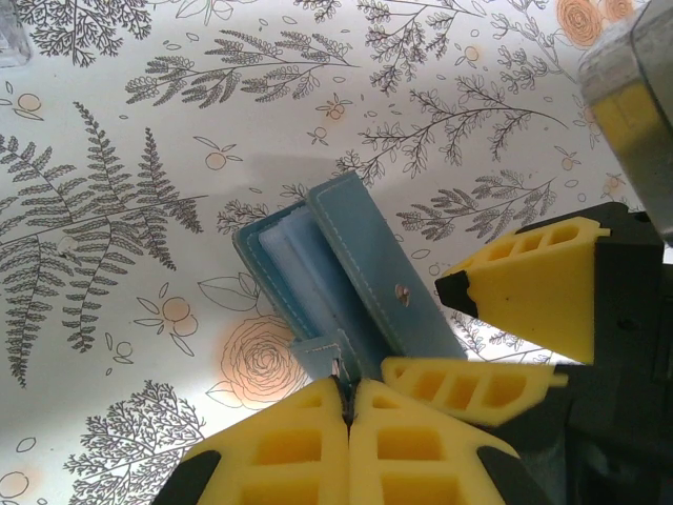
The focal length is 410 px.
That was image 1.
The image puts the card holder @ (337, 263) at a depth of 14 cm.
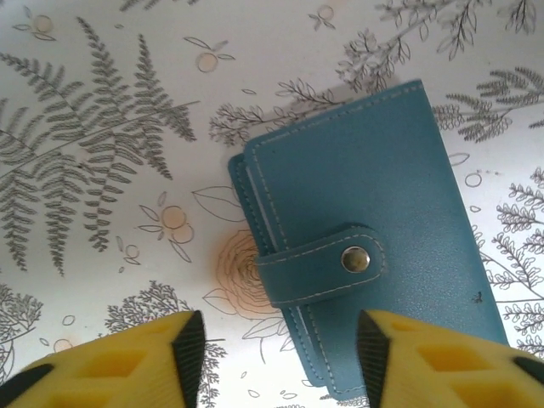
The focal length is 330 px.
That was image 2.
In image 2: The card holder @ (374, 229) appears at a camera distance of 12 cm.
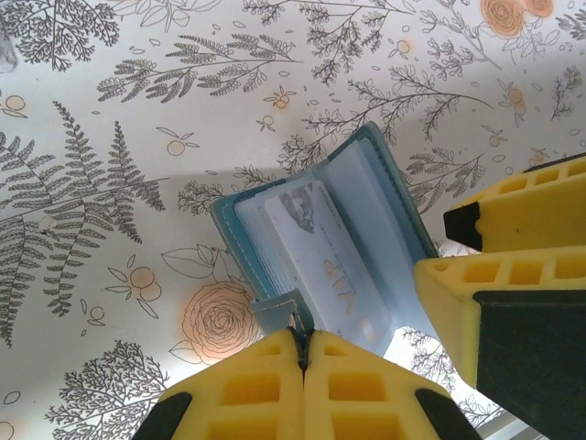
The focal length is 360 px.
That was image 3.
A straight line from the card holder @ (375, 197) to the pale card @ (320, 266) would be 4 cm long.
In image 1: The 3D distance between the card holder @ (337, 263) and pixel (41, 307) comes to 12 cm.
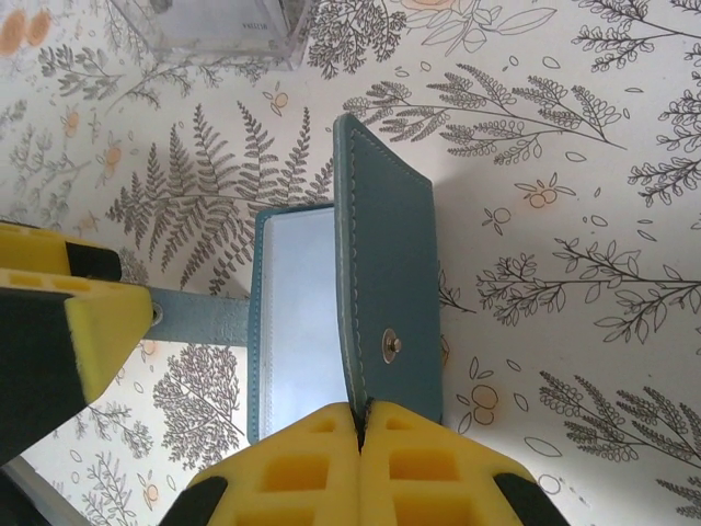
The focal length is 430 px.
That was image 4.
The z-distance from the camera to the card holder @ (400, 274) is 12 cm.
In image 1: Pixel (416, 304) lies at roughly 16 cm from the camera.
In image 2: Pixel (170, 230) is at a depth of 14 cm.
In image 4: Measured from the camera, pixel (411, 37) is 18 cm away.
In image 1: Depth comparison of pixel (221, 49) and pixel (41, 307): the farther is pixel (221, 49).
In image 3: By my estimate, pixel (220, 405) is 6 cm from the camera.
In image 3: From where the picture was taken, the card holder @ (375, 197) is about 14 cm away.
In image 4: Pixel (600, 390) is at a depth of 13 cm.
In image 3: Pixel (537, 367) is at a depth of 9 cm.
